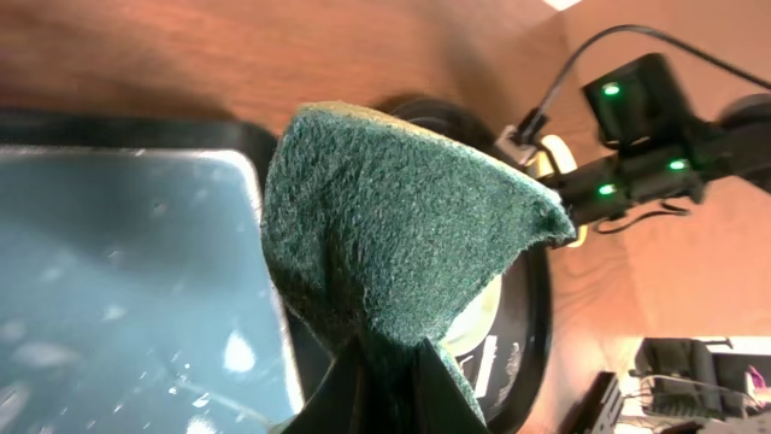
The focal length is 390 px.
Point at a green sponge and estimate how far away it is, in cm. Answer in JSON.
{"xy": [402, 217], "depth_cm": 8.6}
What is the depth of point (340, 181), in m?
0.087
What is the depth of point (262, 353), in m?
0.248
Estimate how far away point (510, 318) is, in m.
0.478
